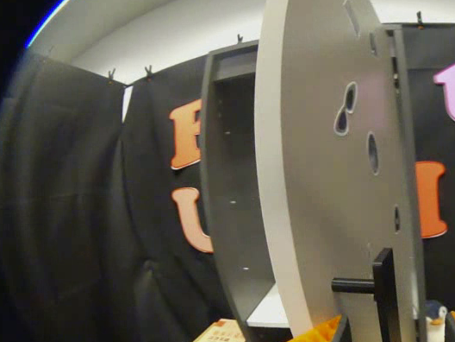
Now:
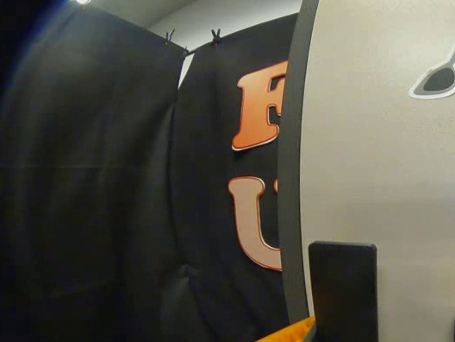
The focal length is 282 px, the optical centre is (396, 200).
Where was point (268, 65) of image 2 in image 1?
[191, 100]
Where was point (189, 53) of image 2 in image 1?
[127, 86]
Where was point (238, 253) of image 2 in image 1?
[185, 245]
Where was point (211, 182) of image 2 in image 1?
[159, 194]
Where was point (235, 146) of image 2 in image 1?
[174, 166]
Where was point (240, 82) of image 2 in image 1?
[172, 115]
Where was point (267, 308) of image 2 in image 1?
[208, 283]
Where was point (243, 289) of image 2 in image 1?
[193, 276]
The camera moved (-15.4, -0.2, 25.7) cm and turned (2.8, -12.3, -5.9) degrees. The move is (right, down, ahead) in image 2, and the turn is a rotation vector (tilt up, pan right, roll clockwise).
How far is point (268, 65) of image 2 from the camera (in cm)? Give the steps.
Same point in image 1: (191, 100)
Lens distortion: too large to triangulate
Depth ≈ 73.3 cm
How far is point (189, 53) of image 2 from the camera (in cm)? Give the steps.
Same point in image 1: (127, 86)
Lens distortion: too large to triangulate
Depth ≈ 80.2 cm
